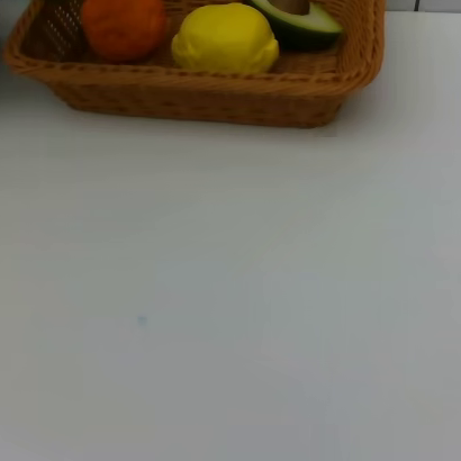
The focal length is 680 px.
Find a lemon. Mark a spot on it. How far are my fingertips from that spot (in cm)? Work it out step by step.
Where the fingertips would meet: pixel (252, 370), depth: about 12.0 cm
Lemon: pixel (228, 38), depth: about 53.0 cm
Forward = object depth - fingertip depth = 53.0 - 12.0 = 41.0 cm
Right of the fingertips: about -0.2 cm
Down from the fingertips: about -15.4 cm
Total distance = sqrt(forward^2 + right^2 + down^2) = sqrt(41.0^2 + (-0.2)^2 + (-15.4)^2) = 43.8 cm
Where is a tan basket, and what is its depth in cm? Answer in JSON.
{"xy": [300, 95], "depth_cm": 48.9}
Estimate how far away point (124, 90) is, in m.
0.53
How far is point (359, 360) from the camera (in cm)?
40.8
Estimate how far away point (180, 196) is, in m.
0.51
